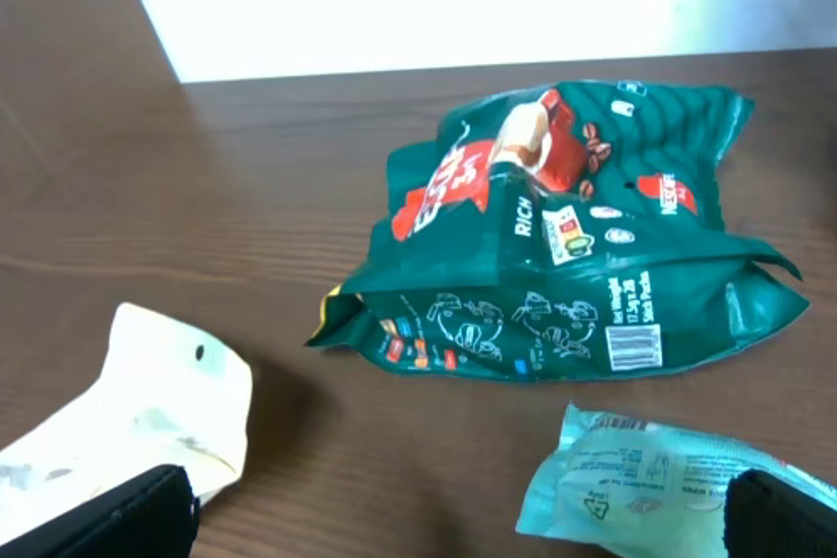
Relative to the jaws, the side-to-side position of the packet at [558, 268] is 43 mm right.
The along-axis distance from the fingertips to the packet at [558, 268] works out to 144 mm.
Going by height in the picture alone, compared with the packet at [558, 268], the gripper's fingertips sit lower.
